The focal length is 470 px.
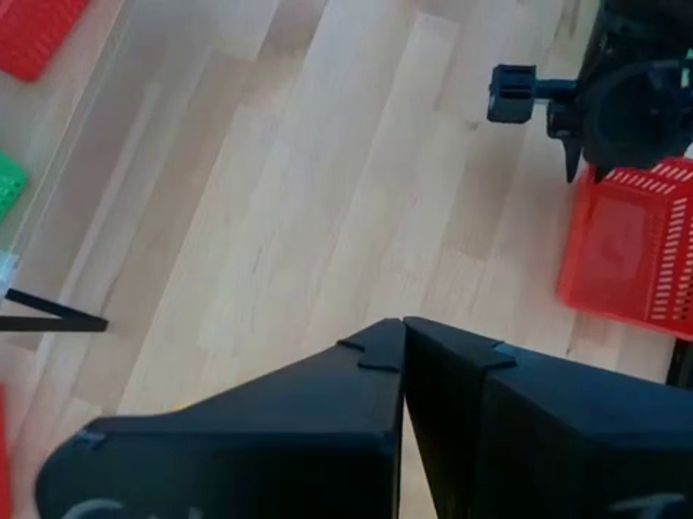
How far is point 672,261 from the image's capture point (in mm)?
441

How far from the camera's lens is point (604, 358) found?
443 millimetres

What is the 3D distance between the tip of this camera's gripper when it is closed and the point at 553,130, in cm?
33.1

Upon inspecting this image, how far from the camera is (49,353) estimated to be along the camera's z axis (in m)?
0.44

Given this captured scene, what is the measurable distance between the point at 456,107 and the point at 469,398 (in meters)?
0.47

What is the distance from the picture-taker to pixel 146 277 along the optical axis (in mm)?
456

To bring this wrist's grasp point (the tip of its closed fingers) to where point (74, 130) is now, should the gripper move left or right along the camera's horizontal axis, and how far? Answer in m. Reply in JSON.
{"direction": "left", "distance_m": 0.204}

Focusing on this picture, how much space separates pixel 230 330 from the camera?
448 millimetres

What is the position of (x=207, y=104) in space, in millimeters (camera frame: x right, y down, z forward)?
(-145, -161, 487)

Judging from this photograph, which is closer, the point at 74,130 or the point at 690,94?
the point at 690,94

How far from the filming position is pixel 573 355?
1.454ft

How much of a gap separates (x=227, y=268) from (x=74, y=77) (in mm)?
203

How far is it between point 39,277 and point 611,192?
0.57 meters

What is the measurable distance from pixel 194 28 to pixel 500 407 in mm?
550

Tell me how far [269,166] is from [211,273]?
12.1cm

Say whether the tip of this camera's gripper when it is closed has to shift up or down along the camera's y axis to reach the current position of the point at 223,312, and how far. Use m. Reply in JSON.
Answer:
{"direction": "down", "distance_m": 0.031}

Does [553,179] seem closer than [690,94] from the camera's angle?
No

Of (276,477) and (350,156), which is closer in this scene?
(276,477)

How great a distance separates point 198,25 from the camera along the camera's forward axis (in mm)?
503

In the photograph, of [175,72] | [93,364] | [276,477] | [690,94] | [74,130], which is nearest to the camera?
[276,477]

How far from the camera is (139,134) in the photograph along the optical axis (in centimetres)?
48.1

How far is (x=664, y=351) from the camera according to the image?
0.44m

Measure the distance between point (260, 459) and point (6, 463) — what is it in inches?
20.54

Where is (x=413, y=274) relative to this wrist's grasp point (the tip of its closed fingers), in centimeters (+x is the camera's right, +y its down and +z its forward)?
(5.4, -0.5, 34.7)

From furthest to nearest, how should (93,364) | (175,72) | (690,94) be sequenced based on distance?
(175,72)
(93,364)
(690,94)

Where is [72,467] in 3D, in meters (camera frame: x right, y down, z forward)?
(-0.021, 0.016, 0.036)

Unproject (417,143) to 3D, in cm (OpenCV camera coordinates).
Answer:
(7.3, -11.9, 47.9)
